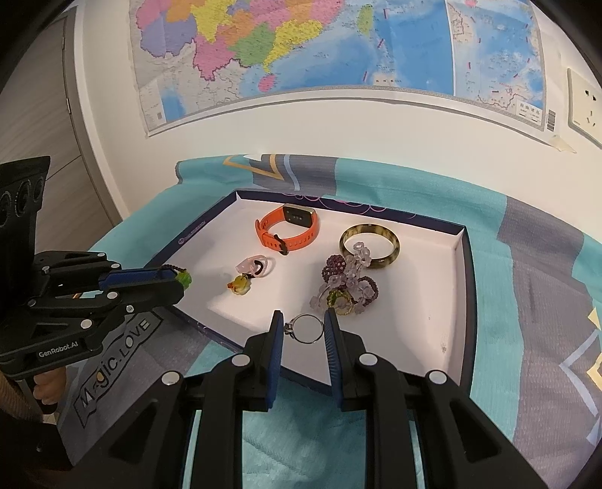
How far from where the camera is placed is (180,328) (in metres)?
0.19

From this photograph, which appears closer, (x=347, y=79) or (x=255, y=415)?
(x=255, y=415)

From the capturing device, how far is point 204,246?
0.857 feet

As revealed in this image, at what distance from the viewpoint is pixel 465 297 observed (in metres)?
0.15

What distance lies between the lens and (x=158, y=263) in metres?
0.22

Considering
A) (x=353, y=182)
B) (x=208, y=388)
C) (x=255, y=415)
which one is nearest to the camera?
(x=208, y=388)

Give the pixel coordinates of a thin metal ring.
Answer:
(307, 329)

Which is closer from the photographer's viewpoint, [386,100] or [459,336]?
[459,336]

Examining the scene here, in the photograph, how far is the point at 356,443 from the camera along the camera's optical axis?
0.347 ft

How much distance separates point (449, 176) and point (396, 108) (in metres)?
0.12

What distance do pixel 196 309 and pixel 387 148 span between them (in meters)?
0.31

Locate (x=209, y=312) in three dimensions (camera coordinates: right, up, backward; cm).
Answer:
(-8.5, -4.8, -19.5)

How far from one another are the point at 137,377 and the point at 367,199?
35.6 cm

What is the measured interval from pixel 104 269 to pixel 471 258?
0.954ft

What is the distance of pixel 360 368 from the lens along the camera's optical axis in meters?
0.07

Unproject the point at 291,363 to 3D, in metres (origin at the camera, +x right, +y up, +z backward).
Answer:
(-0.008, -0.074, -0.153)

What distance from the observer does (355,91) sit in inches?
9.69

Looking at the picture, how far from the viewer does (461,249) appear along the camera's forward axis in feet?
0.64
